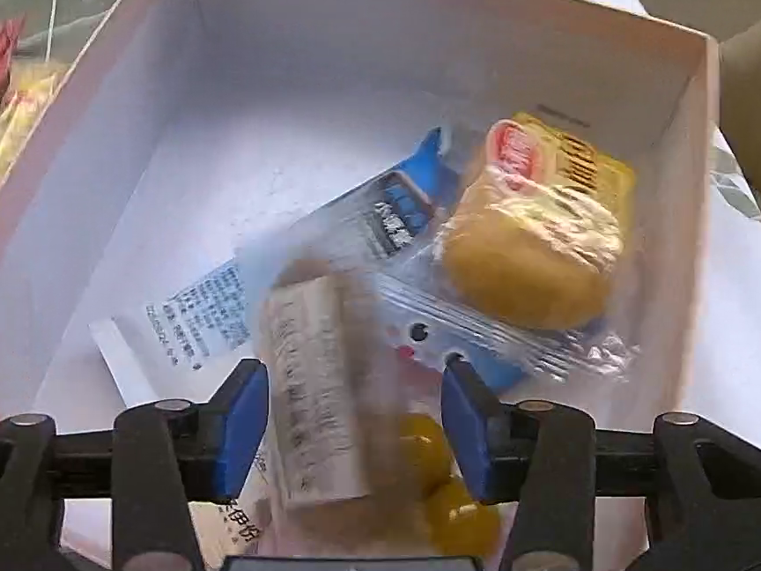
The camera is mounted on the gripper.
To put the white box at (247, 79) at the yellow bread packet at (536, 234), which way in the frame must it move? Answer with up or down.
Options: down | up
down
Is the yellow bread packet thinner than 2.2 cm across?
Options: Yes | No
No
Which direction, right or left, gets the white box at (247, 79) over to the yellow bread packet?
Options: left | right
right
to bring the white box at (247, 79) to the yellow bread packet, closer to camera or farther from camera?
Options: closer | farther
closer
